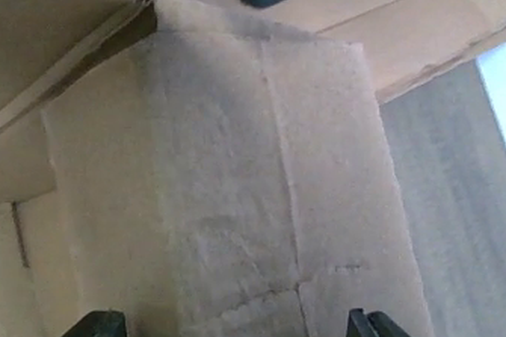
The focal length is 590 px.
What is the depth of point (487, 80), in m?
0.54
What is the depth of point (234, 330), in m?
0.09
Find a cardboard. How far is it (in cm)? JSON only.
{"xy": [236, 277], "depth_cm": 9.0}
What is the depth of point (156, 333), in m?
0.09
